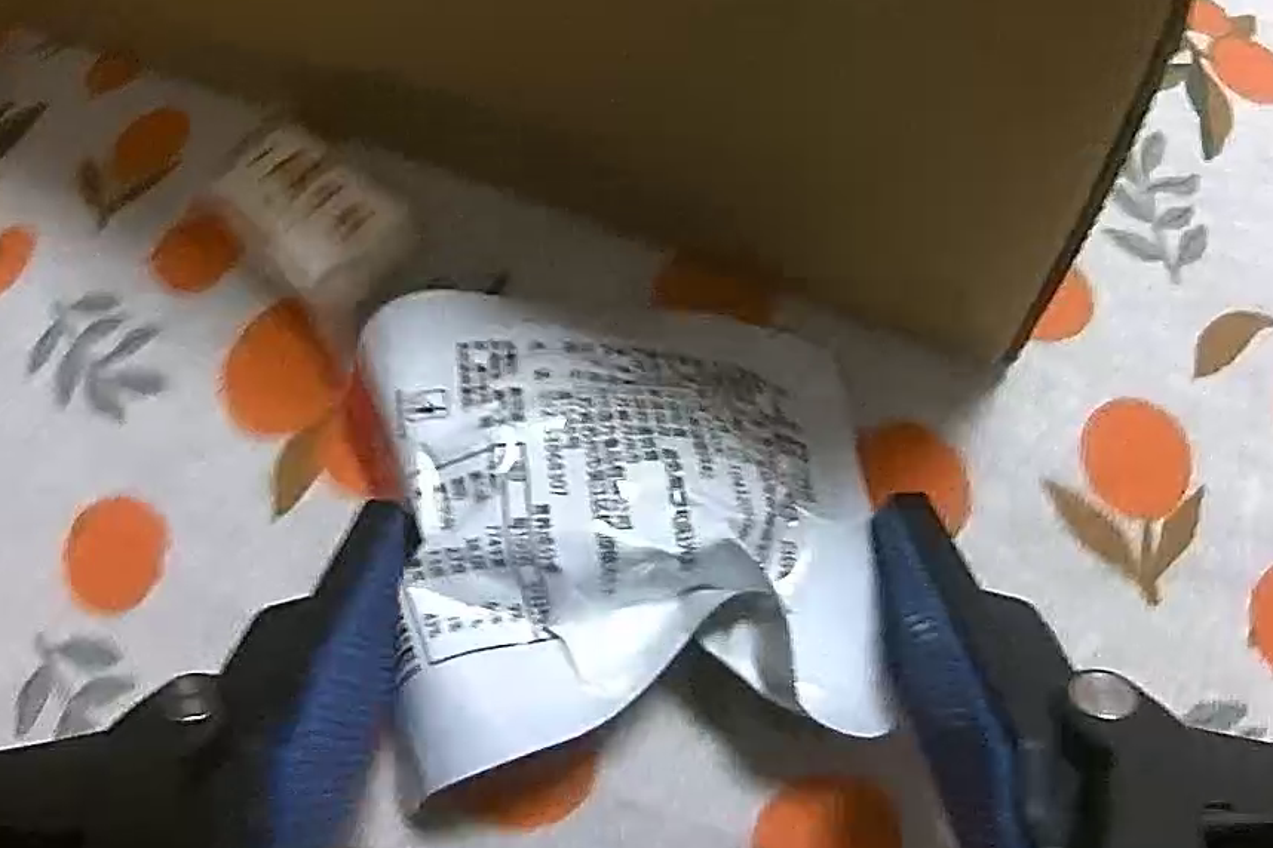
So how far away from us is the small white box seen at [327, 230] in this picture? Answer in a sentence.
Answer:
The camera is 6 inches from the small white box seen at [327, 230].
